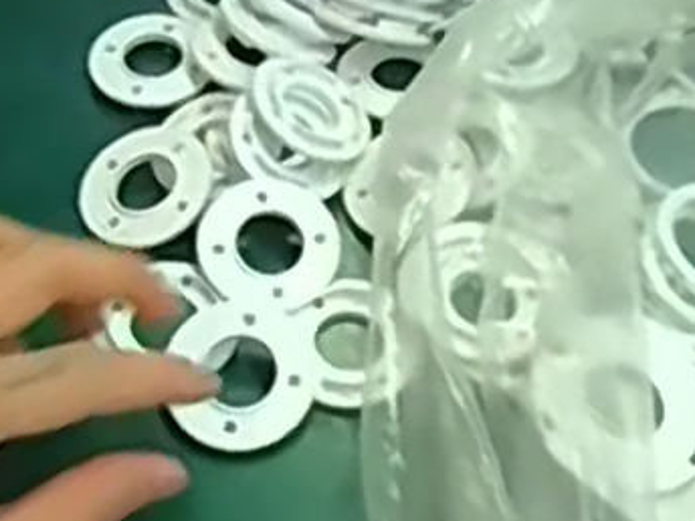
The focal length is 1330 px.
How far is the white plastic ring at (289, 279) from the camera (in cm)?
42.5
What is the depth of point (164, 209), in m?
0.428
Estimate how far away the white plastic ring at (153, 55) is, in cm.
47.6
